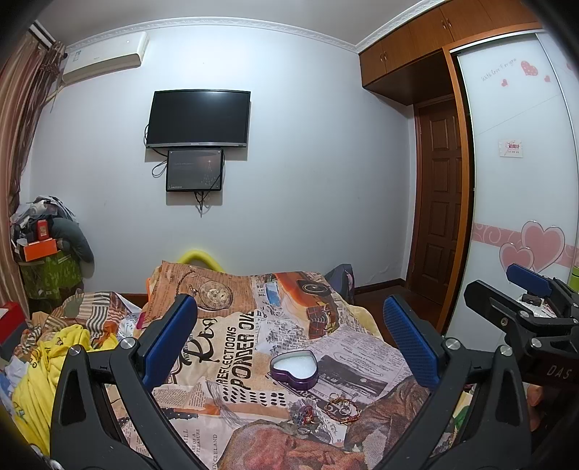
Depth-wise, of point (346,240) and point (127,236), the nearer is point (127,236).
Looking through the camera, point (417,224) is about 200cm away.
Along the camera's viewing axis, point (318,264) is 184cm out.
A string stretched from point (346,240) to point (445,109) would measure 162cm.
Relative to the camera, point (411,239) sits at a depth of 209cm.
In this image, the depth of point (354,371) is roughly 39cm.
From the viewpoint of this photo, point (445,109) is 147cm away.
